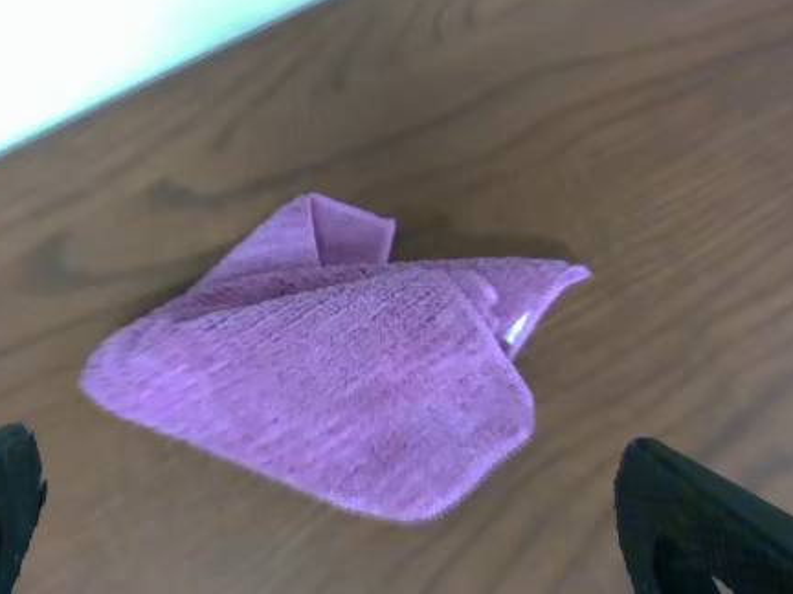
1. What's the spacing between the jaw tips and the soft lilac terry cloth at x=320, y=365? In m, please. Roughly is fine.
0.15 m.
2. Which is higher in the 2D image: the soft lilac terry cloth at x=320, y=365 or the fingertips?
The soft lilac terry cloth at x=320, y=365.
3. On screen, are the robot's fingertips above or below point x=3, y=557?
Above.
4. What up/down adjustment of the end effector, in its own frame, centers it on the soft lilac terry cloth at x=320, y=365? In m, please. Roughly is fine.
Down by 0.07 m.
